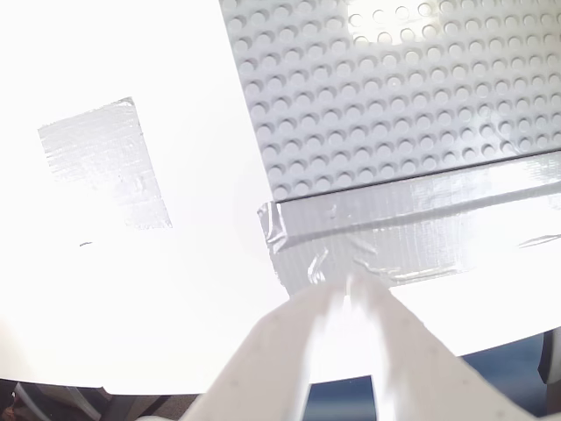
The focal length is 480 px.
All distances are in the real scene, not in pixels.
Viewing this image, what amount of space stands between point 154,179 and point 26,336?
0.155 m

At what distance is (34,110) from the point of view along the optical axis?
0.181 meters

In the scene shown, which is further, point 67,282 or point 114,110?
point 67,282

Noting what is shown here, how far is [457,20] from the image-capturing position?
0.156 m

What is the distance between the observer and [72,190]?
0.197 m

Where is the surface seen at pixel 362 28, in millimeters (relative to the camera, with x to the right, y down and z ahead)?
(24, -58, 161)

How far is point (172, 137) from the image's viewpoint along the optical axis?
7.22 inches

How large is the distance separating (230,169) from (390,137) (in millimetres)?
64

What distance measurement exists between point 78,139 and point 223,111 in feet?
0.225

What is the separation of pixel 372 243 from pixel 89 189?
0.127m

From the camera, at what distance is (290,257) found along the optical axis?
20.2 centimetres

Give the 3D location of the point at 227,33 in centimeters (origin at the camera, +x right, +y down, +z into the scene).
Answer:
(-2.5, -5.7, 16.5)

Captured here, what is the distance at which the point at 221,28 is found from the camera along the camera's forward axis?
16.4 cm

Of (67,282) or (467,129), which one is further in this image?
(67,282)

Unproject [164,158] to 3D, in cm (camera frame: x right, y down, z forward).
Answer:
(-5.3, -1.3, 18.7)

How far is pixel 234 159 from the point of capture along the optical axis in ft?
0.609

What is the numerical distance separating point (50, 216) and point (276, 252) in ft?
0.370

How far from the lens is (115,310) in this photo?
0.727 feet

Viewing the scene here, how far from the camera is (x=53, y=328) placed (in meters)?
0.233

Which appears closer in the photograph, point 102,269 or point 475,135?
point 475,135
